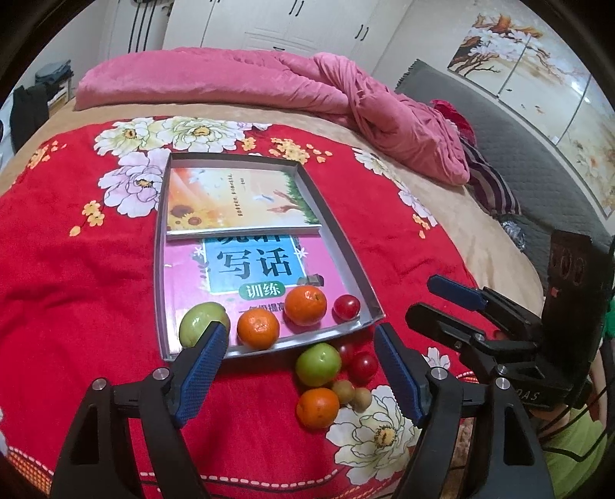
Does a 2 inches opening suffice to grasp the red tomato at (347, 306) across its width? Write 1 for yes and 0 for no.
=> 1
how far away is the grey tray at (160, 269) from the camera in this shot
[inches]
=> 8.3 inches
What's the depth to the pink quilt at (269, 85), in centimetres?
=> 57.1 centimetres
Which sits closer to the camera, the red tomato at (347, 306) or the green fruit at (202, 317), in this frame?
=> the green fruit
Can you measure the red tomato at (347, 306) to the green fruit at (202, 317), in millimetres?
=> 150 millimetres
